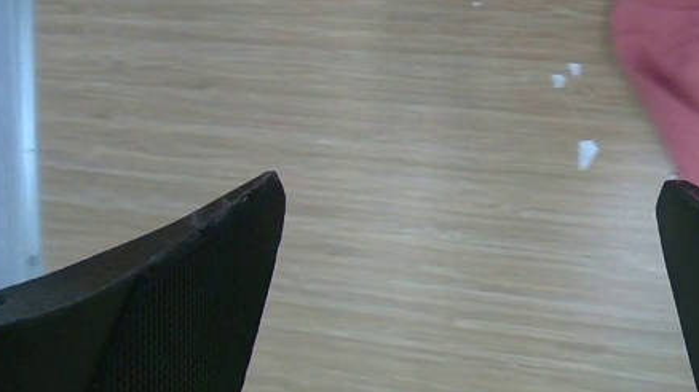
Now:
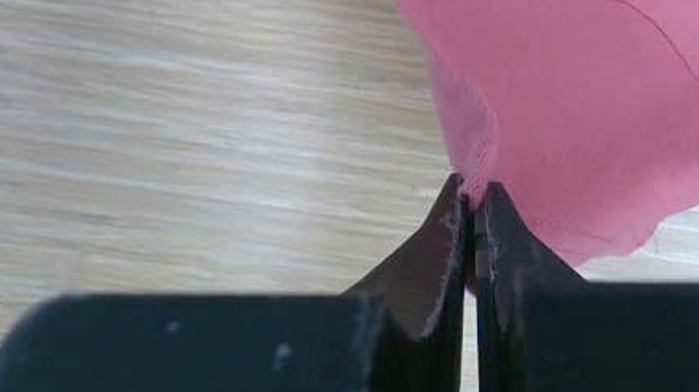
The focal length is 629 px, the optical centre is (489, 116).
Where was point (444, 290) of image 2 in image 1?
on the gripper
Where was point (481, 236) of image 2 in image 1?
on the gripper
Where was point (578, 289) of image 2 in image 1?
on the gripper
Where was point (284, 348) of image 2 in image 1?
on the gripper
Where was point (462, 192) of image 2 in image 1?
on the gripper
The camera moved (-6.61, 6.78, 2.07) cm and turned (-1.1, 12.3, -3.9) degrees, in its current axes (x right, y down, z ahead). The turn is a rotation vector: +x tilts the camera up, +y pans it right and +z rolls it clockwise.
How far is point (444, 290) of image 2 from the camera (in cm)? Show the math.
Same point in image 1: it moves with the camera, so can't triangulate
Estimated depth ≈ 8.3 cm
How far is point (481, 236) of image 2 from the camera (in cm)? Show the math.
Same point in image 1: it moves with the camera, so can't triangulate
Estimated depth ≈ 11.0 cm
